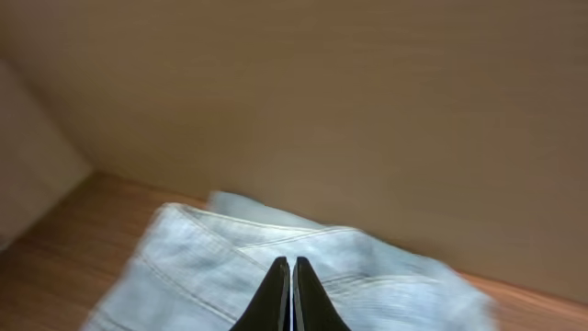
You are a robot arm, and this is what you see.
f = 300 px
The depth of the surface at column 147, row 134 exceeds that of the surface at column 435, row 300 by 2.3 in.
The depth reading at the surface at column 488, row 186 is 6.7 in.
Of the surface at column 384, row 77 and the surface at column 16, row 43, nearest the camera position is the surface at column 384, row 77.
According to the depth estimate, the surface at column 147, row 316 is 7.6 in from the camera.
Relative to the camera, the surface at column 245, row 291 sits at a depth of 7.9 in.
